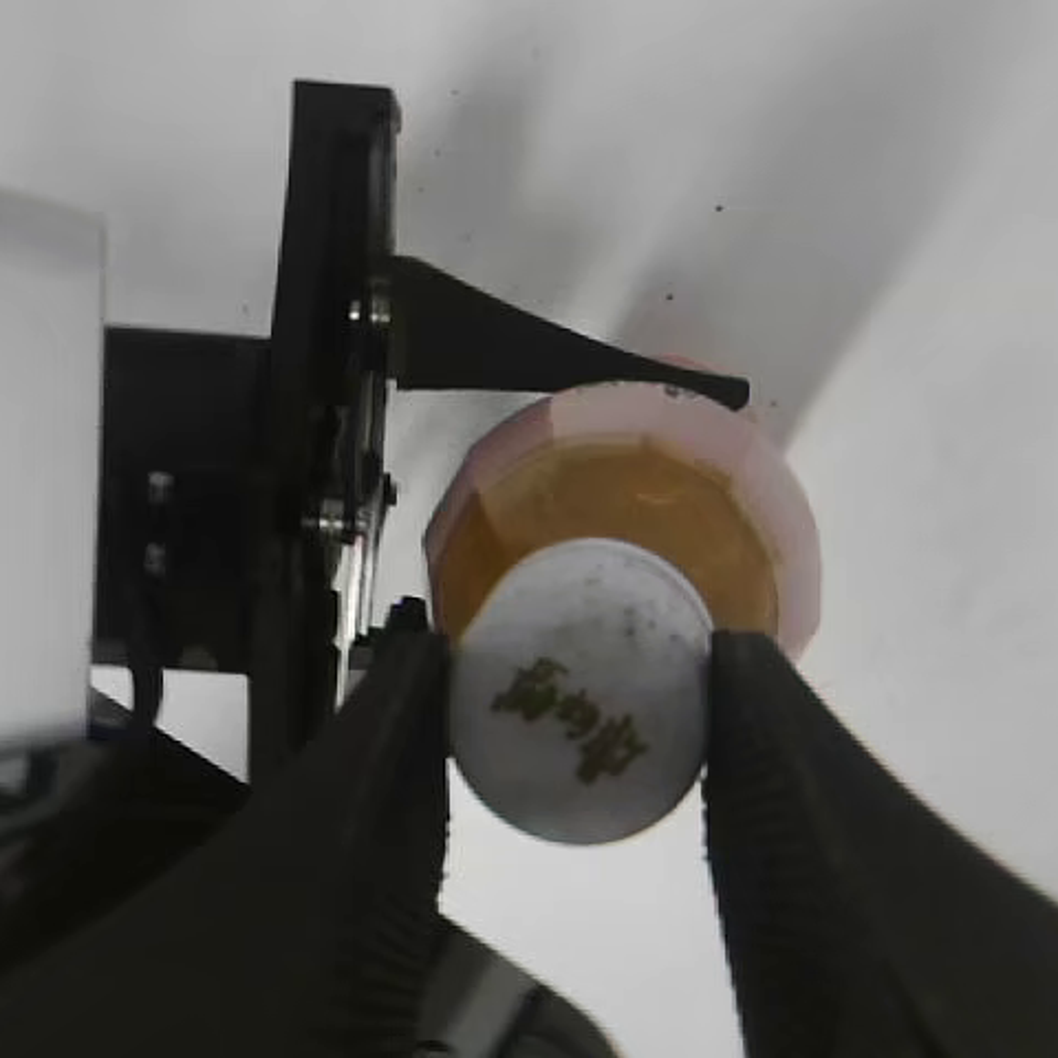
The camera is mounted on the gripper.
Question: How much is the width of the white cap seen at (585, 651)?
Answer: Roughly 25 millimeters.

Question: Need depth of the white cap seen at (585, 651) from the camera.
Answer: 106 millimeters from the camera.

